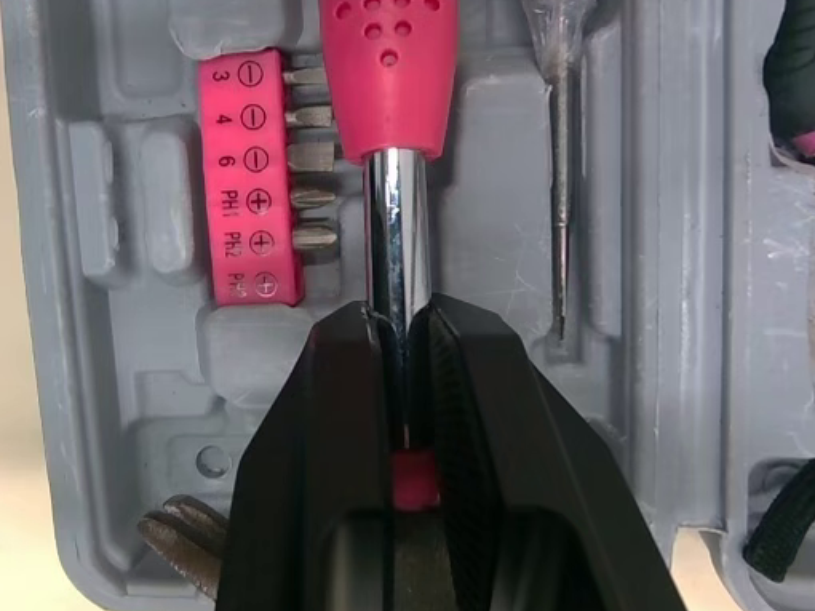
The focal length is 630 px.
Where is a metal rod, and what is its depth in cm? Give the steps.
Location: (393, 176)
Edge pixels: (395, 149), (404, 445)
Apparent size = √((404 − 395)² + (445 − 149)²) = 296 px
True size ≈ 4.5 cm
Distance = focal length × true size ÷ apparent size = 630 × 4.5 ÷ 296 = 9.6 cm
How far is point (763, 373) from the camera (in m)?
0.110
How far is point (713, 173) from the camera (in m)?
0.106
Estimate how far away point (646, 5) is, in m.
0.102
